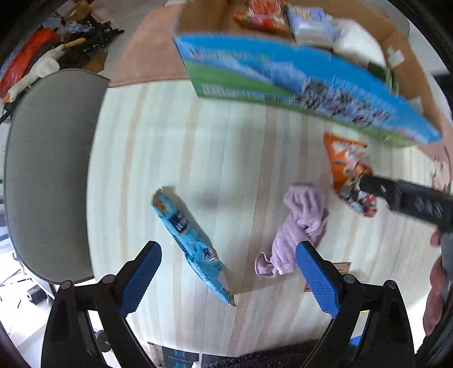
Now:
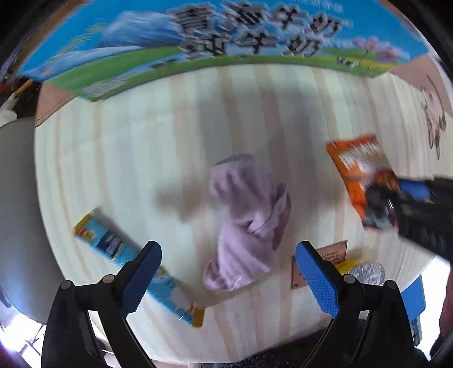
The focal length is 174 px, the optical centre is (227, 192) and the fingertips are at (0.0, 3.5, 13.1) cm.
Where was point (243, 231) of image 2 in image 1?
[301, 232]
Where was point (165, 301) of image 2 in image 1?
[213, 281]
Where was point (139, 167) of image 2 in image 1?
[226, 166]
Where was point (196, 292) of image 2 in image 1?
[236, 277]
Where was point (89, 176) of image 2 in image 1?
[172, 158]
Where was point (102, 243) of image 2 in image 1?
[174, 217]
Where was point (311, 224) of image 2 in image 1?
[331, 242]
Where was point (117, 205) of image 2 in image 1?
[192, 189]
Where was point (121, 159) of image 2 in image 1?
[211, 154]
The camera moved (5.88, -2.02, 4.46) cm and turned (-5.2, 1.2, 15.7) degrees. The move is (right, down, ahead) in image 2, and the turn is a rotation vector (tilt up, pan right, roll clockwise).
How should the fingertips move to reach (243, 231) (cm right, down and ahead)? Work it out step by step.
In image 1: (301, 232)
Lens distortion: too large to triangulate
Depth by eye ≈ 12.3 cm
Right of the camera = (x - centre x) * depth / focal length = (243 - 227) * 12.3 / 174 = 1.1 cm
Down from the camera = (y - centre y) * depth / focal length = (231 - 192) * 12.3 / 174 = 2.8 cm
From the fingertips = (right, down, depth) - fingertips = (1.1, 2.8, 12.3) - (0.0, 3.5, 13.1) = (1.1, -0.7, -0.8) cm
Between the fingers? yes
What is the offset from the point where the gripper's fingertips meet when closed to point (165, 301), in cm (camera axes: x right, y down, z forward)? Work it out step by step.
In image 1: (213, 281)
Lens distortion: too large to triangulate
Depth by eye ≈ 12.8 cm
Right of the camera ≈ -5.6 cm
Down from the camera ≈ 9.9 cm
From the fingertips = (right, down, depth) - fingertips = (-5.6, 9.9, 12.8) - (0.0, 3.5, 13.1) = (-5.6, 6.4, -0.3) cm
Between the fingers? no
